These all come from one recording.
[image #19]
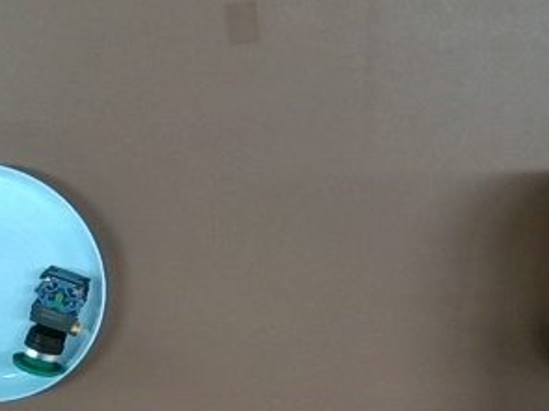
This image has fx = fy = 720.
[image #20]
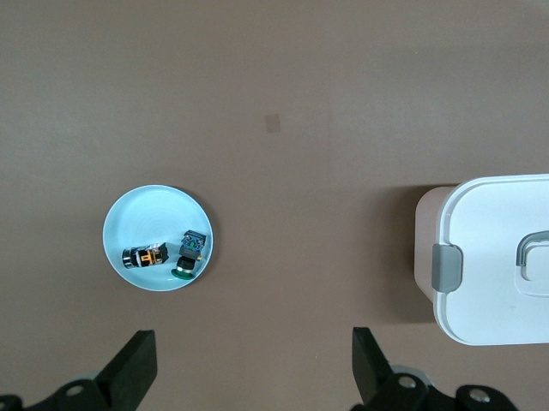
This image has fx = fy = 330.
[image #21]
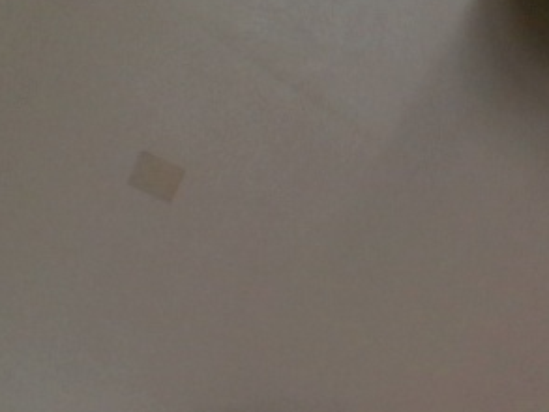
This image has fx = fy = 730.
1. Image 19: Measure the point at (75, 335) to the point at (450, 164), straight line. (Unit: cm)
31.5 centimetres
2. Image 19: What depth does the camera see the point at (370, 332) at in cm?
57.0 centimetres
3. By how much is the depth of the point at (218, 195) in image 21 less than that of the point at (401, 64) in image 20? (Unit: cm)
7.7 centimetres
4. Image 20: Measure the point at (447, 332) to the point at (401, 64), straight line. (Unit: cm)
42.0 centimetres
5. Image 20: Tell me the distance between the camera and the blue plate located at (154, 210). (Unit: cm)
56.6 centimetres
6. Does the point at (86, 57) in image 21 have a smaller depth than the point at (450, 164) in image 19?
yep
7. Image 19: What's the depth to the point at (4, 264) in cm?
54.2 centimetres
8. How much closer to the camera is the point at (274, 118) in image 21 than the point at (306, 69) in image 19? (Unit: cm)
7.4 centimetres
